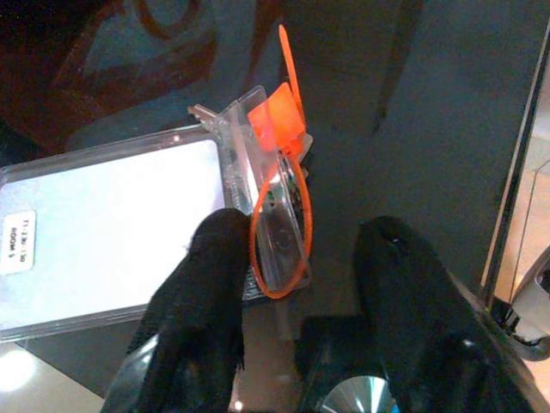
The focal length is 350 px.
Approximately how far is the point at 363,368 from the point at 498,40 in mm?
125

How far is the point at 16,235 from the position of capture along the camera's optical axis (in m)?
0.115

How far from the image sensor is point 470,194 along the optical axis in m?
0.112

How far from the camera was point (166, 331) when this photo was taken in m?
0.060

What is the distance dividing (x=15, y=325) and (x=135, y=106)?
9.3cm

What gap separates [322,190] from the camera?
0.121m

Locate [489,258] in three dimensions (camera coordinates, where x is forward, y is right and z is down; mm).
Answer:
(105, 63, 15)

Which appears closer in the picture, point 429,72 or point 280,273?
point 280,273

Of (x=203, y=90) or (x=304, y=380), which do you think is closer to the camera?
(x=304, y=380)

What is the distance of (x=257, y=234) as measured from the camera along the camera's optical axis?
0.107 meters

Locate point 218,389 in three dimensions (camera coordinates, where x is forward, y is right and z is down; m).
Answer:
(0.067, -0.012, 0.035)

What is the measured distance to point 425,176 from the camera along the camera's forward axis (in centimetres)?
11.5

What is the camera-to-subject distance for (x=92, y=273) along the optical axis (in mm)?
109

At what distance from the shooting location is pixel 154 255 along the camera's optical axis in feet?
0.357

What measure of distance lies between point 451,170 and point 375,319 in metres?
0.063

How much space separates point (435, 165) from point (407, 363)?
0.234 feet

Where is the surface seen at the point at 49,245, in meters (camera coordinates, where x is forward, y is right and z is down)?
(0.113, -0.074, 0.012)

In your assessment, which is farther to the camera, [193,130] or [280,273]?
[193,130]

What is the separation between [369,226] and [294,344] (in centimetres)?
4.2

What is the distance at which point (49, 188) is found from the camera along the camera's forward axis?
4.77 inches
